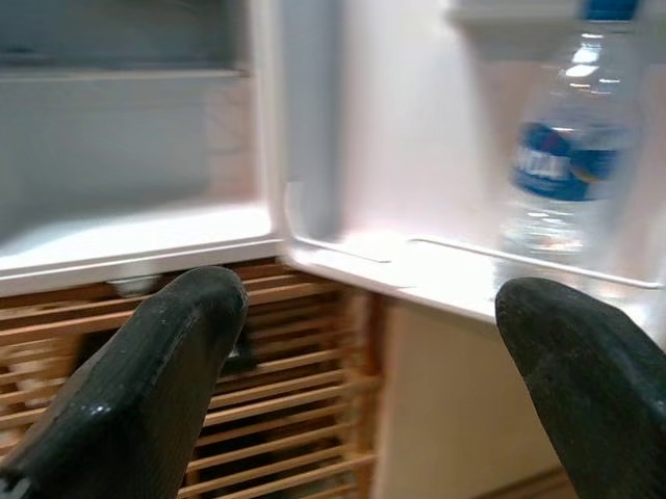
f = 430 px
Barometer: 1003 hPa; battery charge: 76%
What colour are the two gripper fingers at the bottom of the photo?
The gripper fingers are black.
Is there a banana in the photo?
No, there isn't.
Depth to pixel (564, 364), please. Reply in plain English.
74 mm from the camera.
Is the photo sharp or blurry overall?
Blurry overall
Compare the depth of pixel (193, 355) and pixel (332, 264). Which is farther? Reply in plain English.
That would be pixel (332, 264).
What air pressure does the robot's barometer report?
The barometer reports 1003 hPa.
